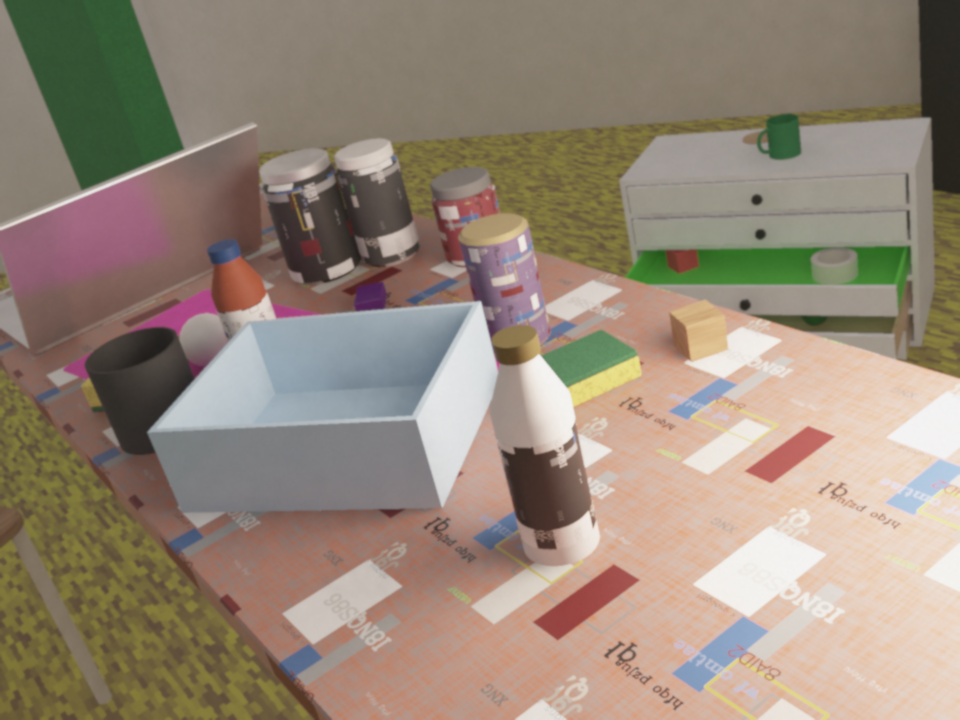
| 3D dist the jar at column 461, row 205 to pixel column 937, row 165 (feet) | 8.6 |
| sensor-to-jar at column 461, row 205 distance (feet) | 3.9 |
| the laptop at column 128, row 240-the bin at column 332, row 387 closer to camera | bin |
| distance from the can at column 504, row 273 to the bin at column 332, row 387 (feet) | 0.7 |
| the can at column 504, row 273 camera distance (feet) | 3.2 |
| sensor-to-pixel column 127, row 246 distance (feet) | 4.2 |
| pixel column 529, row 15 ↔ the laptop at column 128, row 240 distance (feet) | 11.9 |
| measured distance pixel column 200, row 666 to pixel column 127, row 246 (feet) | 3.9 |
